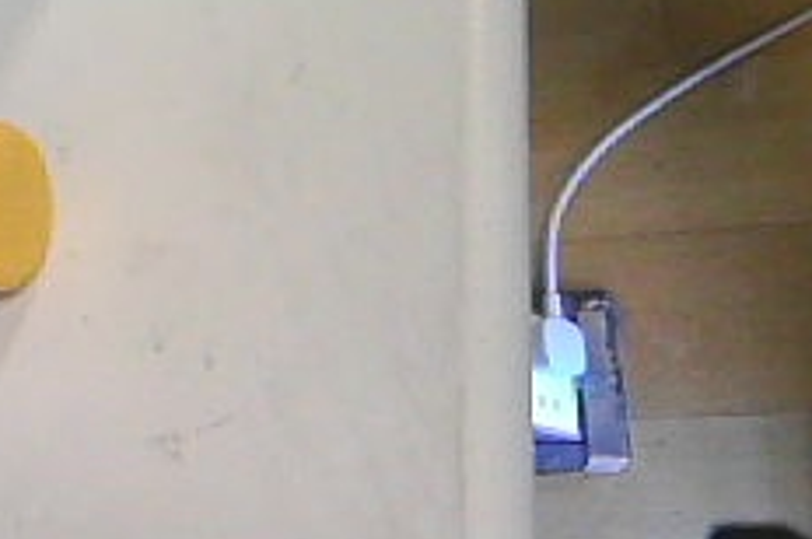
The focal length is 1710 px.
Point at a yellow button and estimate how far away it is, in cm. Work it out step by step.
Pixel: (1, 176)
Opposite edges: (1, 124), (1, 292)
Size in the image = 292 - 124 = 168 px
Real size ≈ 3.8 cm
Depth = focal length × real size / size in the image = 1710 × 3.8 / 168 = 38.7 cm
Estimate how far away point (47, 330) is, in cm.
39.6
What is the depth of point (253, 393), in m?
0.373
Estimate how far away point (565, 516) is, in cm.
113.4
